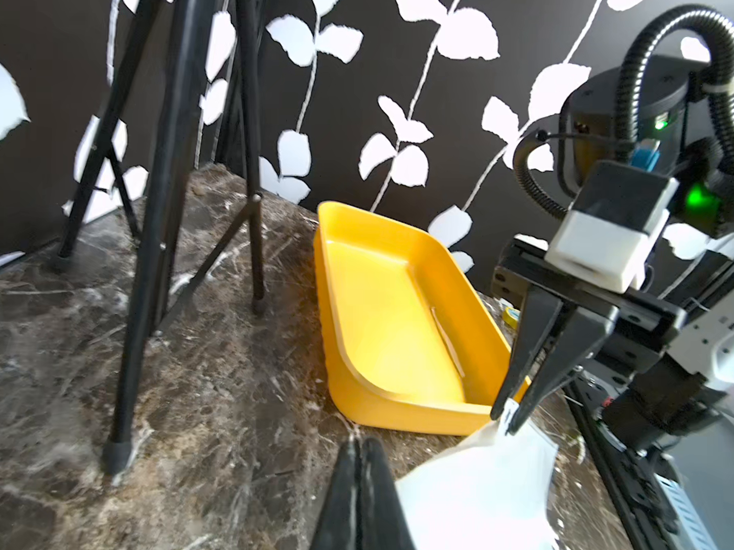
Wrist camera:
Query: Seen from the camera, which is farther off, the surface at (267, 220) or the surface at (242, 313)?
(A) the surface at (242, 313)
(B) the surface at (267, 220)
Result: B
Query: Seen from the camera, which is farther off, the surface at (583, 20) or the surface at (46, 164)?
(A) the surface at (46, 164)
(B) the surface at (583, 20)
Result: B
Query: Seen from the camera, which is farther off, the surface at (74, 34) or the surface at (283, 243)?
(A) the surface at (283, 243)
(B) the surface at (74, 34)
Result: A
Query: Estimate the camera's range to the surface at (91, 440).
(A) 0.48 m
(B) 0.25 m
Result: B
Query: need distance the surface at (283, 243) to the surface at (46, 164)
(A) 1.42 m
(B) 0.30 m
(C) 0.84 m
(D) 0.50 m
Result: B
